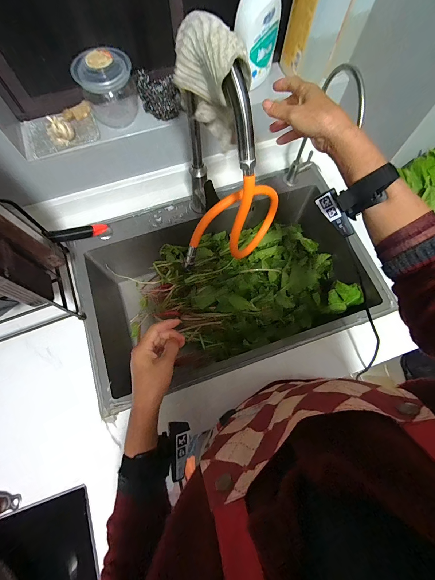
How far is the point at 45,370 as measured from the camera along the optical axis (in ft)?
1.857

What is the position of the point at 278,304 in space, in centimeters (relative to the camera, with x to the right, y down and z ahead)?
(16.4, 3.9, 71.0)

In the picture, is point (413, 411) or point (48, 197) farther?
point (48, 197)

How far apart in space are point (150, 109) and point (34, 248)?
375 mm

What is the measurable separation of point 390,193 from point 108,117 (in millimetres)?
571

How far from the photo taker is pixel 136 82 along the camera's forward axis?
1.807 feet

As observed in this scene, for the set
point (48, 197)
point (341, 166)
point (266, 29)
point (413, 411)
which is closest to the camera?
point (413, 411)

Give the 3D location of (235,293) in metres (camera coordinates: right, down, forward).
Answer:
(0.052, 0.009, 0.744)

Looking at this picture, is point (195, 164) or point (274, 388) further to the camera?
point (195, 164)

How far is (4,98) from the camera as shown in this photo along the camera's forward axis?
52.2cm

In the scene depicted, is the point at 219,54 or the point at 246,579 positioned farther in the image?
the point at 219,54

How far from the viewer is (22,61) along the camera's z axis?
487 millimetres

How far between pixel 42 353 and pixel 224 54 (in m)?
0.626

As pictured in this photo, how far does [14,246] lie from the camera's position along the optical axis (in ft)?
1.385

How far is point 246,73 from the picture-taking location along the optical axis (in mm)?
304

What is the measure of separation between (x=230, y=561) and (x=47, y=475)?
518 mm

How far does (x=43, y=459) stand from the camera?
525 millimetres

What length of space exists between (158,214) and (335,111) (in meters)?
0.493

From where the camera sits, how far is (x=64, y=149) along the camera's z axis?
0.551m

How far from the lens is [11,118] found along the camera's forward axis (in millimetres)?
552

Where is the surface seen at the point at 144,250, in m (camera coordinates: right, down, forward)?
(-0.251, -0.136, 0.900)

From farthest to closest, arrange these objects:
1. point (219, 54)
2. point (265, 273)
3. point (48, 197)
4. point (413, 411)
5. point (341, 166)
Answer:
point (265, 273)
point (48, 197)
point (341, 166)
point (219, 54)
point (413, 411)

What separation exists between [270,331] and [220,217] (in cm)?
34.9
